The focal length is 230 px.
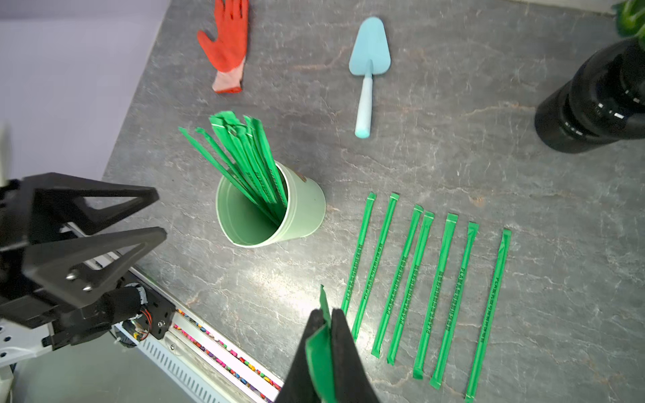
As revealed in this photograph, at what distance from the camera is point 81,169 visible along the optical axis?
1.829ft

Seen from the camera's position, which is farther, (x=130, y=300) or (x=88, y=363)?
(x=88, y=363)

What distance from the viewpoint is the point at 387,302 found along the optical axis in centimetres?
36.8

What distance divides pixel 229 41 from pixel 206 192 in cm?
31.3

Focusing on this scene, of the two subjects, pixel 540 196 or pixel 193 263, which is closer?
pixel 540 196

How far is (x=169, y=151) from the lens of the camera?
522 millimetres

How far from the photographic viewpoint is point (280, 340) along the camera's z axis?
40.9cm

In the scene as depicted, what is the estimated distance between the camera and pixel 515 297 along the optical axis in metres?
0.327

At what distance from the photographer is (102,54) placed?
0.520 m

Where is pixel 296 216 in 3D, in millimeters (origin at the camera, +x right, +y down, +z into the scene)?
(-36, 25, 295)

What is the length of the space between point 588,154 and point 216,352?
691 mm

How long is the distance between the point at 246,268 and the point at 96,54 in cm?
57.1

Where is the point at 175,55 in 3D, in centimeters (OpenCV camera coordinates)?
(-36.1, -31.7, 54.7)

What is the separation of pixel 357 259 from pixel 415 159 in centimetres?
18.5

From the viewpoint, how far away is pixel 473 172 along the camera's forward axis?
356mm

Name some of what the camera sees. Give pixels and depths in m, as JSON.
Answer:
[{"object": "black pot", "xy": [590, 104], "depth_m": 0.251}]

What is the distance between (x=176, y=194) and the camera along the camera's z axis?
0.504 m

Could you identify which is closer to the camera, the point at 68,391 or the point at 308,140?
the point at 308,140
